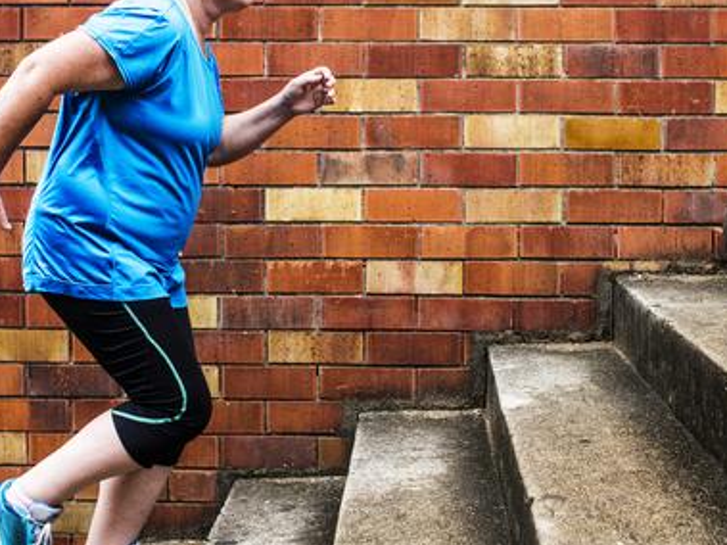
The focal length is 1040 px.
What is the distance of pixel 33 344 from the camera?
3.32 metres

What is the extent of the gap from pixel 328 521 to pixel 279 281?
2.52 feet

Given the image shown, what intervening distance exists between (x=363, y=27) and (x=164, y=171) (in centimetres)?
107

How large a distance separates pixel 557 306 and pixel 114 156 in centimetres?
151

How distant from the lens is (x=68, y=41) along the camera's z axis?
2.18m

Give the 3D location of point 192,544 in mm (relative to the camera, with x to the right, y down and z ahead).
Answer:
(-531, 848, 3306)

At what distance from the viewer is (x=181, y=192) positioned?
95.2 inches

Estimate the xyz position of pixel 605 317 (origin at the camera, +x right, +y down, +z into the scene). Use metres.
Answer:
(0.75, 0.14, 3.20)

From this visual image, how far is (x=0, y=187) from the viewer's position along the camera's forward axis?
131 inches

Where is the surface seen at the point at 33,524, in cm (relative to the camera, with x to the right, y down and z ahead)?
(-76, 58, 246)

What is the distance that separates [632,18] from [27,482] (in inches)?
84.6

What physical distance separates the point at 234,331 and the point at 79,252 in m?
1.02

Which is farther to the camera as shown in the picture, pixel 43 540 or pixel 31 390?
pixel 31 390

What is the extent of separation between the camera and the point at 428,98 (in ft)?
10.4

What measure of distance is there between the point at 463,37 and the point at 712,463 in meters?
1.59

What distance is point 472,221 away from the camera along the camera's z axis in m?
3.21

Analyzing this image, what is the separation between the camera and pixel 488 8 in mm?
3158

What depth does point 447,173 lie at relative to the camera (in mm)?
3199

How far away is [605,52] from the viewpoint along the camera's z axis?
3.15 metres

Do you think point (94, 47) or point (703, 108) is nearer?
point (94, 47)
